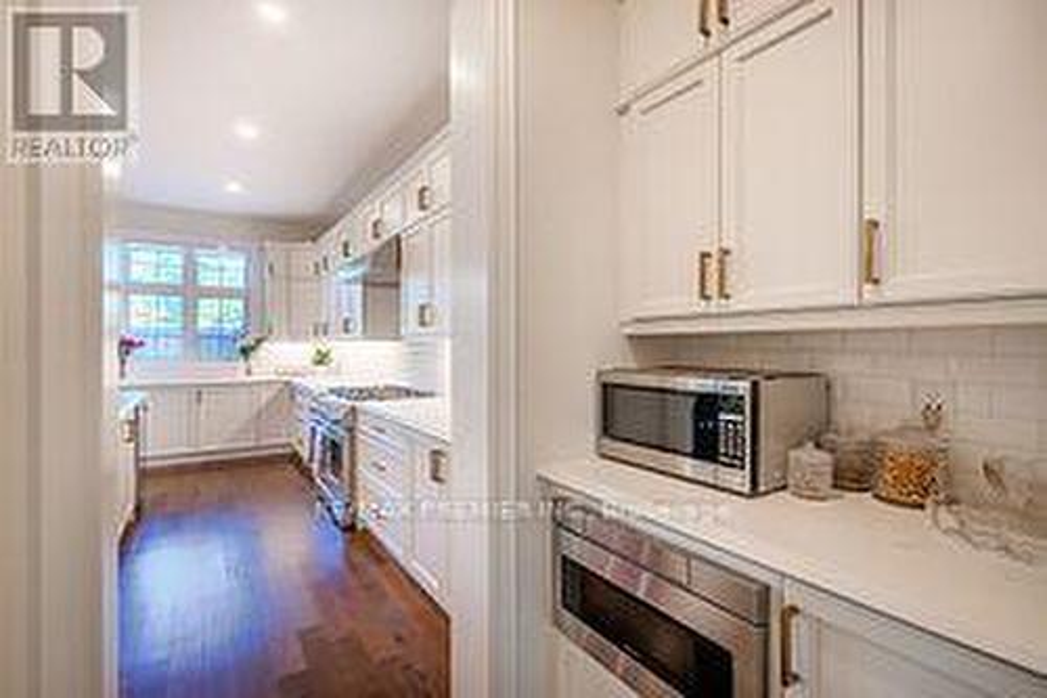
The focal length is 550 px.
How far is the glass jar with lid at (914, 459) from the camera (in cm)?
128.2
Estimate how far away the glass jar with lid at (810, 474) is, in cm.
131.8
